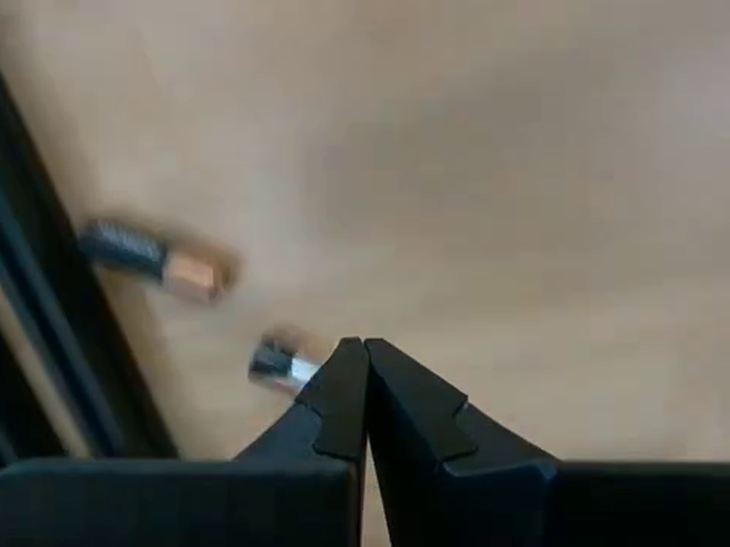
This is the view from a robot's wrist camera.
* **distance from camera to the silvery battery seen at (279, 365) (cm):** 17.0
* **distance from camera to the dark coppery battery seen at (157, 263) (cm):** 16.1
* **distance from camera to pixel (140, 315) (cm):** 17.4
* **distance from camera to pixel (647, 137) (cm):** 13.1
* **distance from camera to pixel (458, 385) (cm):** 16.2
